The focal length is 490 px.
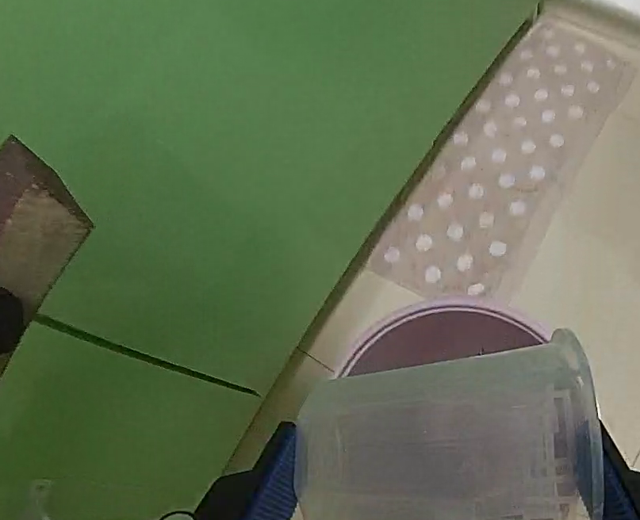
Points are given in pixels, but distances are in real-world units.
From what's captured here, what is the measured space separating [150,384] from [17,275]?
33.9cm

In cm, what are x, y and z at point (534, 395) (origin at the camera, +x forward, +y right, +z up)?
(8.7, 4.2, -2.7)

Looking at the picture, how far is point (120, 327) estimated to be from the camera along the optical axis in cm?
36.4

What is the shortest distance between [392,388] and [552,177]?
0.66 meters

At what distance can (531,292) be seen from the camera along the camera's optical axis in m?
0.61

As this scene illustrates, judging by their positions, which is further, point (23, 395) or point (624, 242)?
point (624, 242)

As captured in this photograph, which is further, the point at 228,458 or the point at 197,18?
the point at 228,458

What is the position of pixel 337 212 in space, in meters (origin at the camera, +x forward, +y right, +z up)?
(0.567, 0.019, 0.054)

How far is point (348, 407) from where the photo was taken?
4.33 inches

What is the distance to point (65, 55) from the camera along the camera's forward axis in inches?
9.11

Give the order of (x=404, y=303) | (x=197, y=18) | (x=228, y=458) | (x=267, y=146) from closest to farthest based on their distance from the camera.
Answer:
(x=197, y=18), (x=267, y=146), (x=228, y=458), (x=404, y=303)

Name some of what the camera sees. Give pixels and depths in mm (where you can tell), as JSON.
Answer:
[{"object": "round pink bin", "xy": [436, 334], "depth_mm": 371}, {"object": "clear plastic cup", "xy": [449, 460]}]

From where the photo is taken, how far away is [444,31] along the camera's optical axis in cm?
54.6

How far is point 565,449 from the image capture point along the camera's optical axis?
0.08 meters

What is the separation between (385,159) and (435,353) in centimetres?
28.7

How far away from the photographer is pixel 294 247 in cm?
52.7

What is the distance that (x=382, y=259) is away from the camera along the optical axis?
70.0 cm

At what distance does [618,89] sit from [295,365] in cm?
69.2
